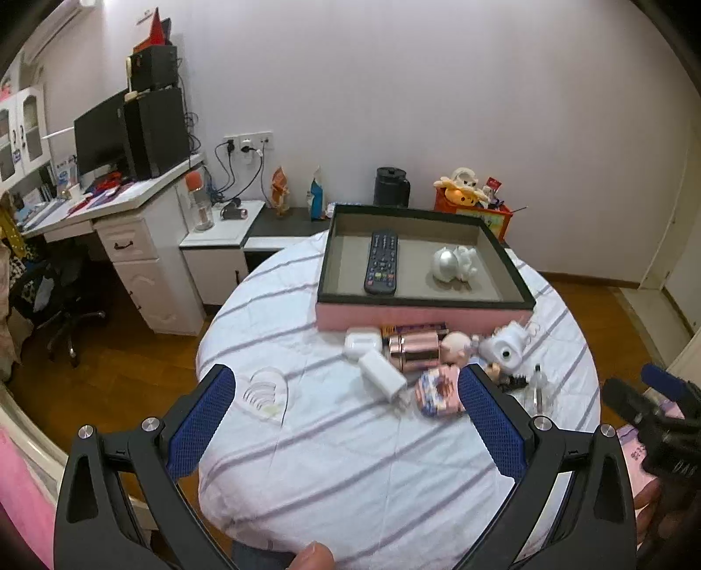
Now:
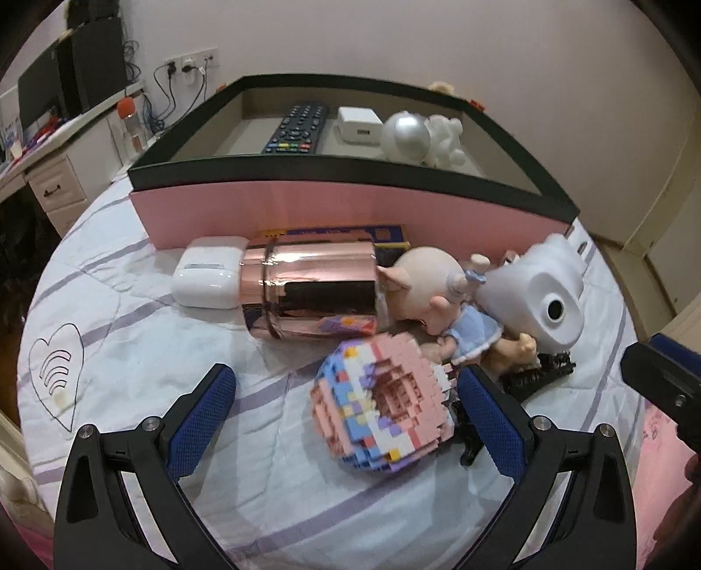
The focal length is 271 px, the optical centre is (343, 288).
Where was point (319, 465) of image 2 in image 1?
[418, 419]
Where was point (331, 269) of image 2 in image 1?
[423, 344]
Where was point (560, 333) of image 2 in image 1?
[509, 364]
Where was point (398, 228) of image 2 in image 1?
[444, 323]
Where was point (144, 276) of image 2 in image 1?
[318, 346]
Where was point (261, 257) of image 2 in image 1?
[397, 340]
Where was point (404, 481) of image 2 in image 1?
[451, 424]
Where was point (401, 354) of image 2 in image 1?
[449, 373]
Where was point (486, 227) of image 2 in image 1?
[484, 319]
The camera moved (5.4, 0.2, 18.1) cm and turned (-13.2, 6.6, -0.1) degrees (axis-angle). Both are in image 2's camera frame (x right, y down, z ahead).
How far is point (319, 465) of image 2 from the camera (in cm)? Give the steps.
Same point in image 1: (418, 419)
Lens distortion: too large to triangulate
Estimated depth: about 8.9 cm
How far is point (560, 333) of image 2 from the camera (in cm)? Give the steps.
Same point in image 1: (509, 364)
Lens distortion: too large to triangulate
Estimated depth: about 8.5 cm
